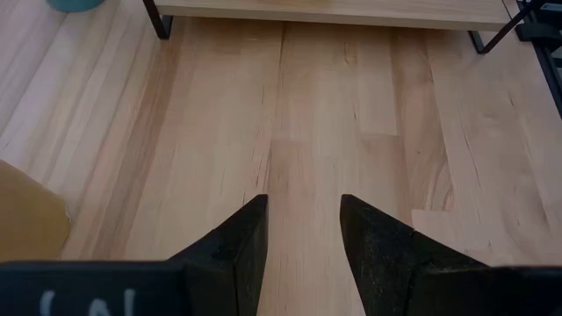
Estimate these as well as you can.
How far is pixel (370, 77) from where the picture was taken (cm)? Format: JSON
Answer: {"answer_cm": 33.4}
How far is pixel (345, 209) from where the picture was taken (cm)? Format: JSON
Answer: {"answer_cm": 9.9}
How far is pixel (444, 23) from where the picture was taken (cm)? Format: JSON
Answer: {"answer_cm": 32.3}
How far is pixel (335, 167) from where the picture was taken (cm)? Format: JSON
Answer: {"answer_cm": 28.4}
How far is pixel (446, 65) from where the picture was taken (cm)? Format: JSON
Answer: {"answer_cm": 35.2}
How far is pixel (280, 303) from where the picture was taken (cm)? Format: JSON
Answer: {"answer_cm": 23.1}
Checking: how far is pixel (536, 240) from my camera right now (cm)? Format: JSON
Answer: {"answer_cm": 27.0}
I want to know how far pixel (345, 209) is from pixel (536, 240). [cm] Format: JSON
Answer: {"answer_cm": 28.7}
